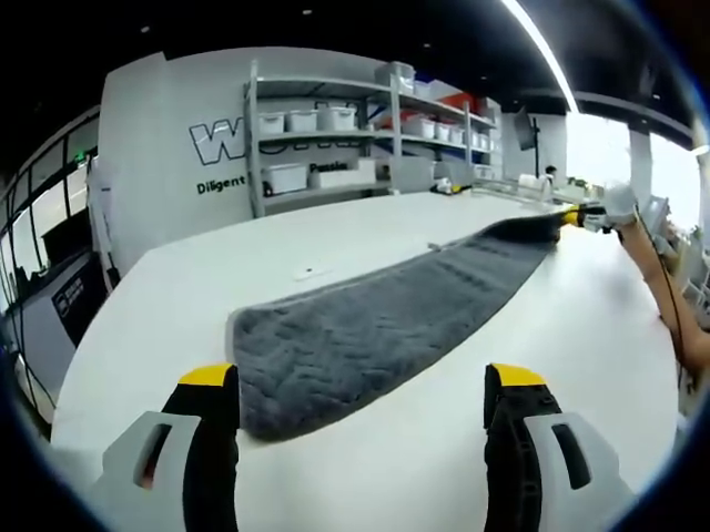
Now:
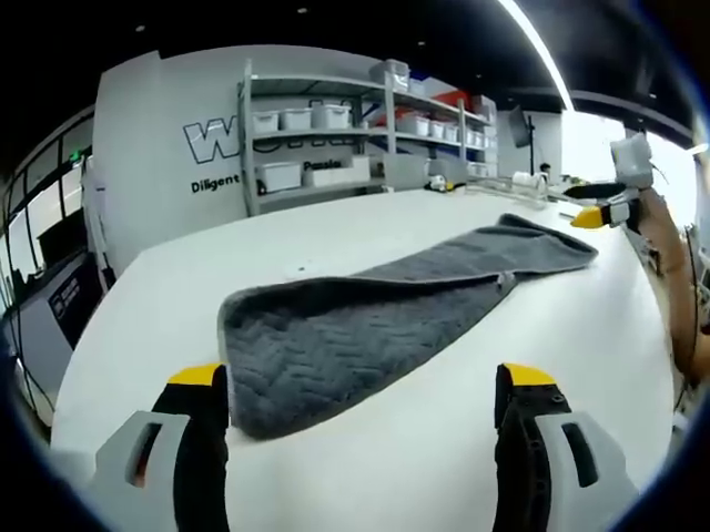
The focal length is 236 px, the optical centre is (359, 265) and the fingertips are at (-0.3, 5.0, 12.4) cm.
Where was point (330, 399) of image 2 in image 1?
[338, 401]
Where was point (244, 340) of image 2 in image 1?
[252, 341]
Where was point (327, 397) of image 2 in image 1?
[336, 398]
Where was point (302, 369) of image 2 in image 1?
[310, 370]
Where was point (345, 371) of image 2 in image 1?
[353, 373]
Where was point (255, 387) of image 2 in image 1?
[263, 388]
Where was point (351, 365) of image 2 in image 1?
[359, 366]
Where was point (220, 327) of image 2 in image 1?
[228, 328]
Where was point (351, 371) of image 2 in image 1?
[359, 373]
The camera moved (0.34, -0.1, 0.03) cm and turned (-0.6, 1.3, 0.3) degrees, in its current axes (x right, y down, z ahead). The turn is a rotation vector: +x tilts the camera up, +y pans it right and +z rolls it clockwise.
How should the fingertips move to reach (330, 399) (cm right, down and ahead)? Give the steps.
Same point in image 1: (338, 401)
Lens distortion: too large to triangulate
Depth by eye ≈ 15.3 cm
Right of the camera ≈ -2.2 cm
Down from the camera ≈ 9.9 cm
Offset = (right, down, depth) - fingertips = (-2.2, 9.9, 15.3) - (-0.3, 5.0, 12.4) = (-1.9, 4.9, 2.9) cm
Between the fingers? no
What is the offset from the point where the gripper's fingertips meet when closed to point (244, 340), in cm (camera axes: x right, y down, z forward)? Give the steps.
Same point in image 1: (252, 341)
Lens distortion: too large to triangulate
Depth by eye ≈ 19.6 cm
Right of the camera ≈ -10.9 cm
Down from the camera ≈ 7.2 cm
Offset = (right, down, depth) - fingertips = (-10.9, 7.2, 19.6) - (-0.3, 5.0, 12.4) = (-10.6, 2.2, 7.2) cm
Between the fingers? no
